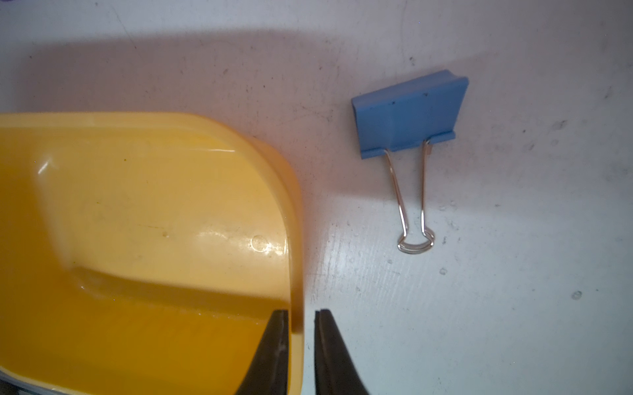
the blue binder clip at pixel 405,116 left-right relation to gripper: right
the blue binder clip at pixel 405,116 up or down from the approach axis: up
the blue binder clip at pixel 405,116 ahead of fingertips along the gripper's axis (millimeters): 56
